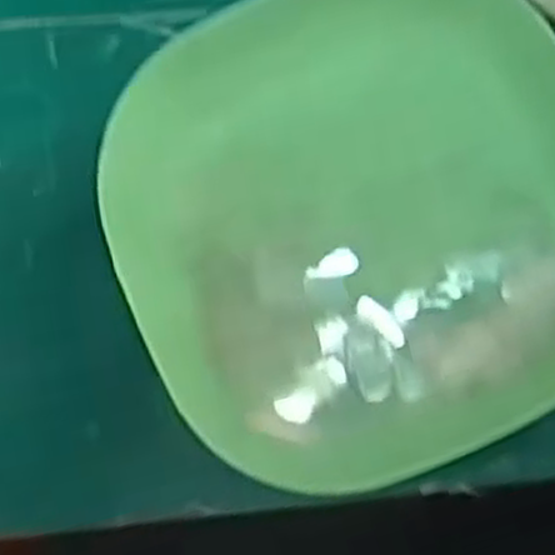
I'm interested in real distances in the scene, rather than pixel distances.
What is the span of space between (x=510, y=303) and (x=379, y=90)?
7.7 cm

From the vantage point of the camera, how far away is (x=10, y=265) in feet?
1.063

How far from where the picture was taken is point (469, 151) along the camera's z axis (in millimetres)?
298

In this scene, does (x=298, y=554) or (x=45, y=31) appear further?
(x=298, y=554)

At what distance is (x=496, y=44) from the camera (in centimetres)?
28.5

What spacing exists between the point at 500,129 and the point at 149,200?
0.356ft

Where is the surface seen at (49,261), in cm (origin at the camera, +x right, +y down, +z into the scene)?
(-7.2, -0.5, 32.1)

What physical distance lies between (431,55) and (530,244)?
0.065 meters

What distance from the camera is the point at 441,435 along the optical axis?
28.5cm

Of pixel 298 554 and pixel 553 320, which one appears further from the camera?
pixel 298 554

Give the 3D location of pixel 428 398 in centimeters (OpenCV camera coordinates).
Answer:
(4.5, 3.6, 29.2)

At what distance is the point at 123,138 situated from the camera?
29.3 cm

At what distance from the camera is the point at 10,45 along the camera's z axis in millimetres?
330

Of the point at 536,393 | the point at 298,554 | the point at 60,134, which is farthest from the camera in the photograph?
the point at 298,554

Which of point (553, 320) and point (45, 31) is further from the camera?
point (45, 31)

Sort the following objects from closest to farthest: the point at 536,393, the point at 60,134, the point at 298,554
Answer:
the point at 536,393 → the point at 60,134 → the point at 298,554

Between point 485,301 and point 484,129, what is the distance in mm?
53

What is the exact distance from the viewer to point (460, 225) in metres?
0.304

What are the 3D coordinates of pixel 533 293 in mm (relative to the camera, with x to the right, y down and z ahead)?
(76, 5, 289)

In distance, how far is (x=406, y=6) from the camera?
293mm

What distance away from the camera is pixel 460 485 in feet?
0.960
